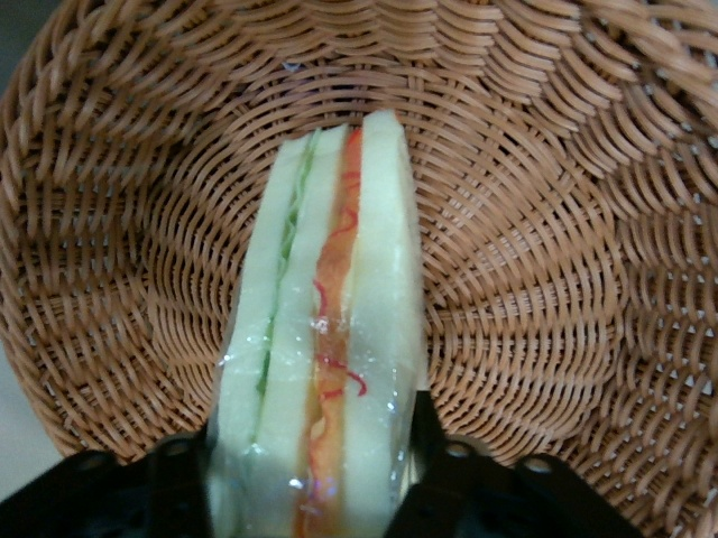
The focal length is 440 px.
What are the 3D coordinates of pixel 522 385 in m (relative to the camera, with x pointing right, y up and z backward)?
(0.069, -0.048, -0.187)

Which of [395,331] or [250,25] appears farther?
[250,25]

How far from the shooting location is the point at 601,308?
16.9 centimetres

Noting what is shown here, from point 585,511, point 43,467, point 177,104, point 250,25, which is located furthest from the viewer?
point 43,467

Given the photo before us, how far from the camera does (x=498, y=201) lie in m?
0.16

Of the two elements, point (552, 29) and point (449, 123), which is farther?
point (449, 123)

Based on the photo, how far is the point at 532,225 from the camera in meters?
0.16

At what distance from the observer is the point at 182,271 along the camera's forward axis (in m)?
0.20

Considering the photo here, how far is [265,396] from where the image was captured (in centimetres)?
11.1

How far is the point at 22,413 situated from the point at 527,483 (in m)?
0.32

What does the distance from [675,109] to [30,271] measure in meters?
0.23

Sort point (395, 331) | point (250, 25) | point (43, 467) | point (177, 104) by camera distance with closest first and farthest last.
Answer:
point (395, 331), point (250, 25), point (177, 104), point (43, 467)

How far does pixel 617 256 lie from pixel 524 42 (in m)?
0.09

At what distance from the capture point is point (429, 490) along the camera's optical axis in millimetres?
89

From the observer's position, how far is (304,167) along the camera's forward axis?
0.473 ft

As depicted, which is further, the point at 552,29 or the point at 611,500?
the point at 611,500

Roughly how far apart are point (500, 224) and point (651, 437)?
100mm

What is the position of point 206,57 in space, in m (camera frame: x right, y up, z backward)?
(-0.054, 0.075, -0.149)

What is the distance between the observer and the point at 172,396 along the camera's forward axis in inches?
9.05

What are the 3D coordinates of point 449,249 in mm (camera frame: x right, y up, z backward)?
(34, 10, -172)

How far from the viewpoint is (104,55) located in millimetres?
136

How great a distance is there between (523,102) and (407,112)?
4.0 cm

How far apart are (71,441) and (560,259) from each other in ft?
0.75
